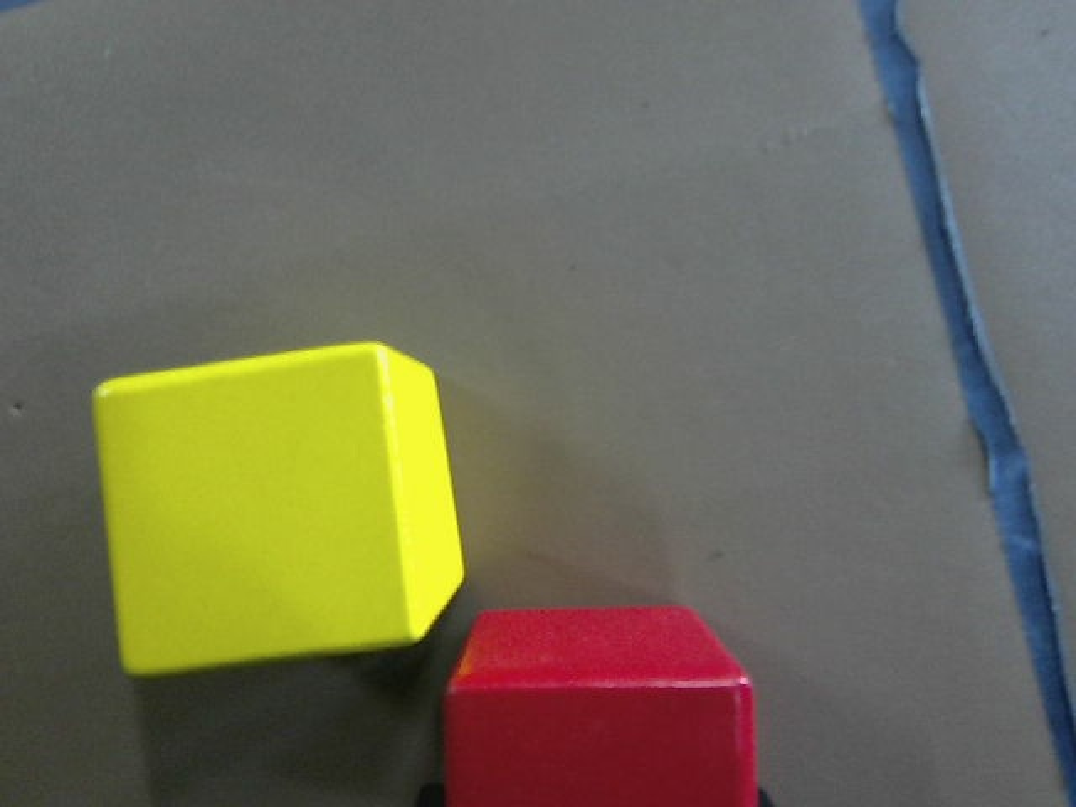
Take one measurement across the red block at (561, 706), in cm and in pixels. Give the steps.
Physical span: about 4.6 cm
Endpoints: (446, 706), (752, 706)
Span in the image = 752 - 446 = 306 px
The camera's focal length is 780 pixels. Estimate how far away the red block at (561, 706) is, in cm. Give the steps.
Depth = focal length * physical span / span in the image = 780 * 4.6 / 306 = 11.7 cm
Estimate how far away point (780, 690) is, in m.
0.171
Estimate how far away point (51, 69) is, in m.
0.182
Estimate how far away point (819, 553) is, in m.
0.172
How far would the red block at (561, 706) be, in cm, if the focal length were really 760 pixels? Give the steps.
Depth = focal length * physical span / span in the image = 760 * 4.6 / 306 = 11.4 cm
